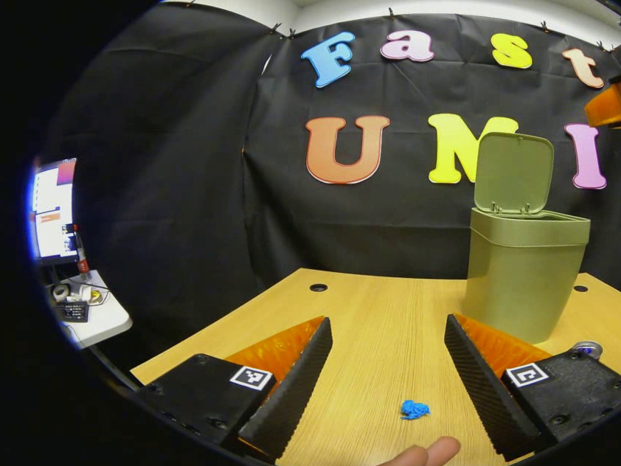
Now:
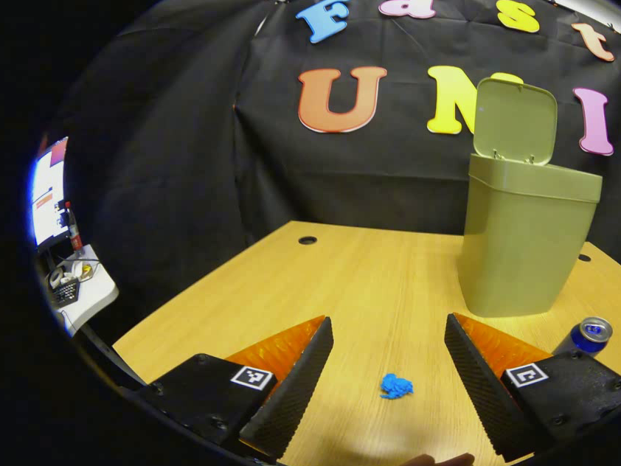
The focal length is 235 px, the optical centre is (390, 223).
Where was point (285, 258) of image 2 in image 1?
[297, 303]
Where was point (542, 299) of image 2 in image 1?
[541, 333]
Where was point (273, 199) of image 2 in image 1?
[283, 247]
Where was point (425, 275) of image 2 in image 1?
[433, 318]
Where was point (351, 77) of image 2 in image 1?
[356, 126]
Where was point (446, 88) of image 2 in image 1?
[446, 137]
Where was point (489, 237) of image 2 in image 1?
[490, 284]
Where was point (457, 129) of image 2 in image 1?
[457, 179]
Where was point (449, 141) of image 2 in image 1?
[450, 190]
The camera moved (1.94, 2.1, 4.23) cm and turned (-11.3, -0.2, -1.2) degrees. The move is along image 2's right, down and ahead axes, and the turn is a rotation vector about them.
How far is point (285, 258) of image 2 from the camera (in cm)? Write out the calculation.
In image 1: (297, 303)
Lens distortion: too large to triangulate
Depth ≈ 46.6 cm
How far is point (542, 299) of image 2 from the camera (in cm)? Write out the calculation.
In image 1: (541, 333)
Lens distortion: too large to triangulate
Depth ≈ 29.8 cm
